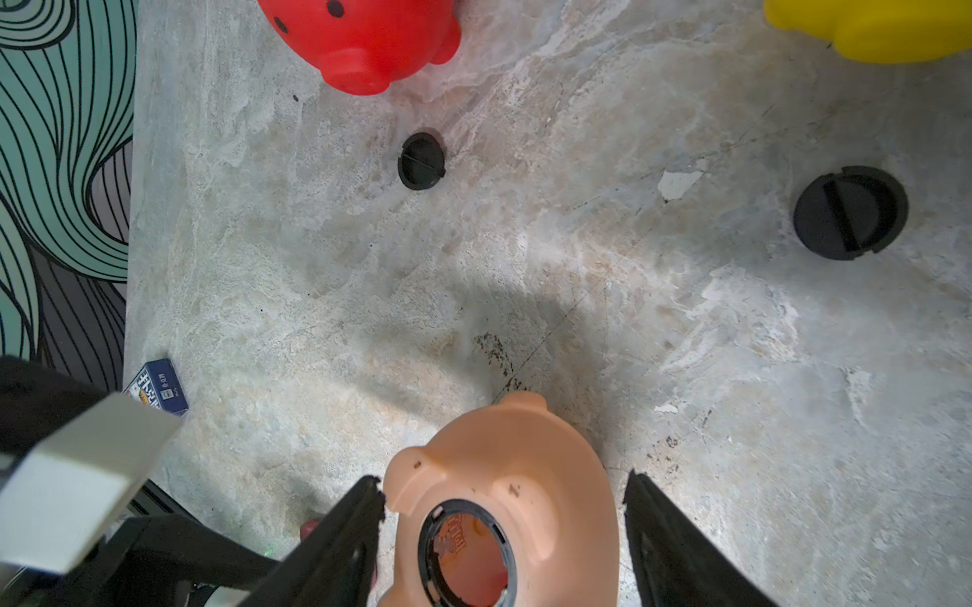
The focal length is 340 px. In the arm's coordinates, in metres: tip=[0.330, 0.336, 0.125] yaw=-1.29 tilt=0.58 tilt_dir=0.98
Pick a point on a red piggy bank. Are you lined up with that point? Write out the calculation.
Red piggy bank: pixel (369, 43)
Going straight down, the gripper lands at: (551, 416)
Error right in the image ~ -0.093 m
Error up in the image ~ 0.169 m
Image right, in the arm's axes = (cos(yaw), sin(yaw)) = (cos(-1.29), sin(-1.29)) = (0.277, -0.961)
Image up, in the arm's axes = (-sin(yaw), cos(yaw)) = (0.961, 0.277)
Move = error right * image right + error up * image up = -0.093 * (0.277, -0.961) + 0.169 * (0.961, 0.277) = (0.137, 0.136) m
Goal = tip + move = (0.330, 0.336) + (0.137, 0.136) = (0.467, 0.472) m
Length of the move = sqrt(0.137**2 + 0.136**2) = 0.193 m
Lined up (within 0.02 m)? 0.193 >= 0.02, so no
